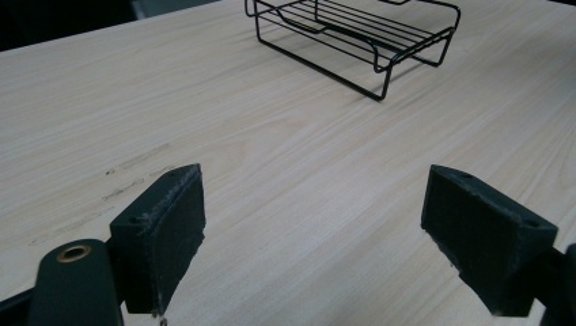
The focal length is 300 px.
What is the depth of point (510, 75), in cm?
31.5
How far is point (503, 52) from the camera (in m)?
0.354
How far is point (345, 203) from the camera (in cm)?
20.1
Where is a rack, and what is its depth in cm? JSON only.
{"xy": [390, 35], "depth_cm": 39.0}
